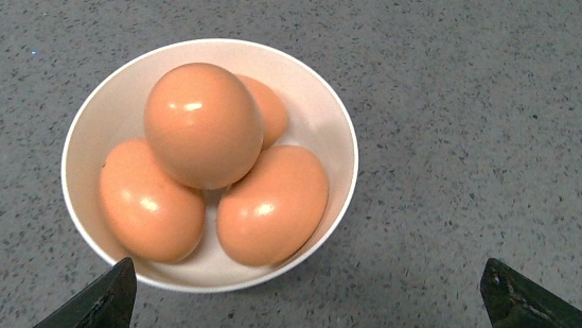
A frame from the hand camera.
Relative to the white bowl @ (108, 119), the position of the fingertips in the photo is lower.
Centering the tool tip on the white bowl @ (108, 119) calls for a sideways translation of 0.077 m left.
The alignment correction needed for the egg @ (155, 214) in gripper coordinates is 0.050 m left and 0.023 m down.
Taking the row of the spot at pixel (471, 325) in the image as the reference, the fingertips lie above it.
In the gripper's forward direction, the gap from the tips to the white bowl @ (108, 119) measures 0.097 m.
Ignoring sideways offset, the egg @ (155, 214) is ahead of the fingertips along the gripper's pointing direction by 0.055 m.
